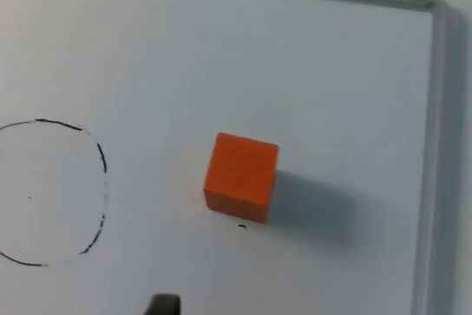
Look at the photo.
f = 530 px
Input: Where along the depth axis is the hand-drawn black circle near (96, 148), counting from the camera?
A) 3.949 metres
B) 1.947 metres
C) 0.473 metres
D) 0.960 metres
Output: C
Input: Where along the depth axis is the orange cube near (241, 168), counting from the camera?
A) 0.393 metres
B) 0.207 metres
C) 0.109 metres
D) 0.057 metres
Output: A
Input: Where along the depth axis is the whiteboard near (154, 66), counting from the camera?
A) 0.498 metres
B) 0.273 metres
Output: A
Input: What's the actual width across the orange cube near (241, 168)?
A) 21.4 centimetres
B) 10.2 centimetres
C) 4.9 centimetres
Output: C
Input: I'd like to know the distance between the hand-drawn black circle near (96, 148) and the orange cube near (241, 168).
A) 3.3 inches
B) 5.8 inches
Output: B
